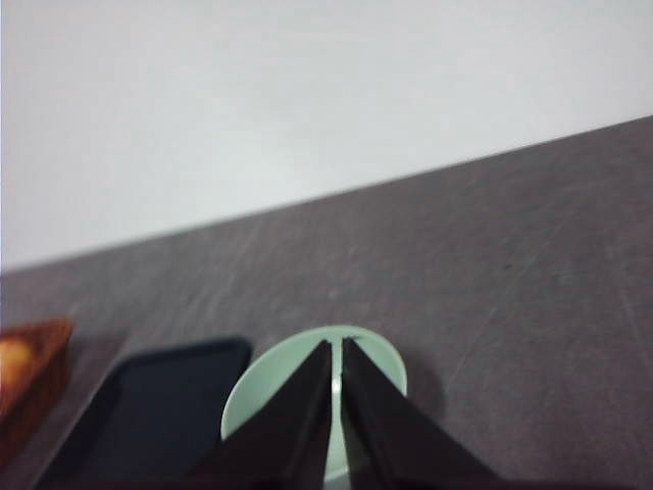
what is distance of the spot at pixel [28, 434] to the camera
45 centimeters
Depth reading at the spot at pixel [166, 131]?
72 centimeters
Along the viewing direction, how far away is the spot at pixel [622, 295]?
39 centimeters
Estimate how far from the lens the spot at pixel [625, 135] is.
63 centimeters
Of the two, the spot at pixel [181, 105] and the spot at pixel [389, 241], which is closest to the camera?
the spot at pixel [389, 241]
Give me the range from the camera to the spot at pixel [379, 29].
63 centimeters
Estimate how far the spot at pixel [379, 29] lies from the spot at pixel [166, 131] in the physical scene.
36 centimeters
